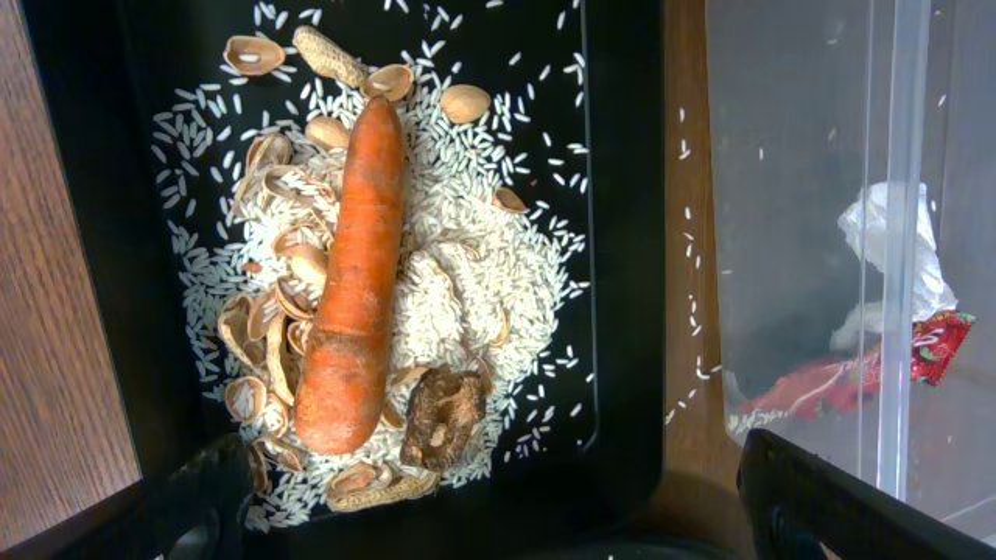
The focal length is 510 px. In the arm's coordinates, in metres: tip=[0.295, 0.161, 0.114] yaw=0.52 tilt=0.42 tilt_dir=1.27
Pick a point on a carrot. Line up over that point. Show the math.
Carrot: pixel (357, 280)
Going straight down, the gripper lands at: (409, 322)
Gap right in the image ~ -0.019 m
Gap up in the image ~ 0.019 m
Image right, in the arm's axes = (cos(yaw), sin(yaw)) = (cos(0.52), sin(0.52)) = (0.868, 0.497)
Image up, in the arm's axes = (-sin(yaw), cos(yaw)) = (-0.497, 0.868)
Move = gap right * image right + gap up * image up = -0.019 * (0.868, 0.497) + 0.019 * (-0.497, 0.868) = (-0.026, 0.007) m
New position = tip + move = (0.295, 0.161) + (-0.026, 0.007) = (0.269, 0.168) m
Distance to move = sqrt((-0.026)**2 + 0.007**2) = 0.027 m
Lined up before moving (within 0.02 m)? 0.027 >= 0.02, so no
